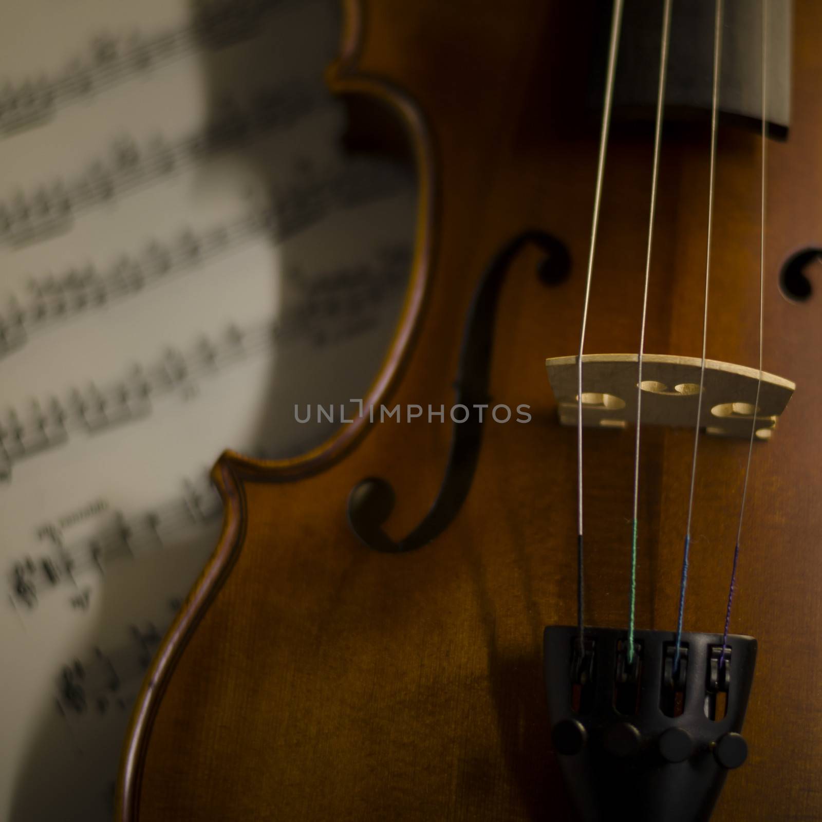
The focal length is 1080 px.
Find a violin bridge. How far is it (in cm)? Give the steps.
Location: (668, 393)
Opposite edges: (553, 386), (787, 403)
Apparent span = √((787 − 553)² + (403 − 386)²) = 235 px
Actual span ≈ 4.3 cm
Distance from the camera = focal length × actual span ÷ apparent span = 1080 × 4.3 ÷ 235 = 19.8 cm
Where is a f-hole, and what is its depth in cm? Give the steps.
Location: (468, 395)
Opposite edges: (387, 550), (542, 232)
Apparent span = √((542 − 387)² + (550 − 232)²) = 354 px
Actual span ≈ 7.0 cm
Distance from the camera = focal length × actual span ÷ apparent span = 1080 × 7.0 ÷ 354 = 21.4 cm
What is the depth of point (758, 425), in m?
0.20
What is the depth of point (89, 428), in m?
0.26
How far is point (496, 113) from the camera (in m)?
0.24
